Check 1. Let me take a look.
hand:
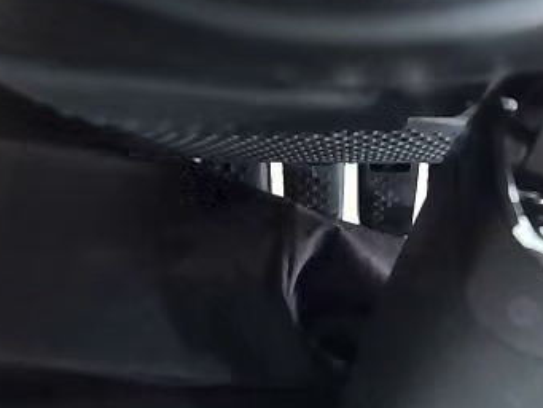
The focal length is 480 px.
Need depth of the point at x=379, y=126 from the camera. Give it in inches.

2.7 inches

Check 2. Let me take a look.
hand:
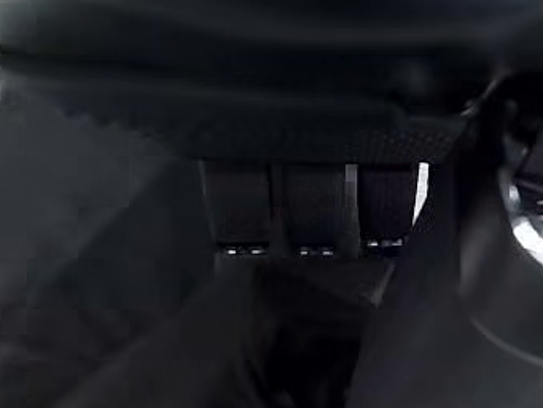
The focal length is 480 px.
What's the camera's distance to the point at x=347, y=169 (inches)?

3.9 inches

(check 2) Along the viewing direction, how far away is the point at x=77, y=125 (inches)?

9.1 inches

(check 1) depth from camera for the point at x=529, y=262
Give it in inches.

1.8 inches

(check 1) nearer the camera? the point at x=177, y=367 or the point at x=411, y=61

the point at x=411, y=61

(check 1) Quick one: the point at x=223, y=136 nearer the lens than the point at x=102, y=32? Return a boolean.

false

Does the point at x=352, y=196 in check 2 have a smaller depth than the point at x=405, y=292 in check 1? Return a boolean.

false

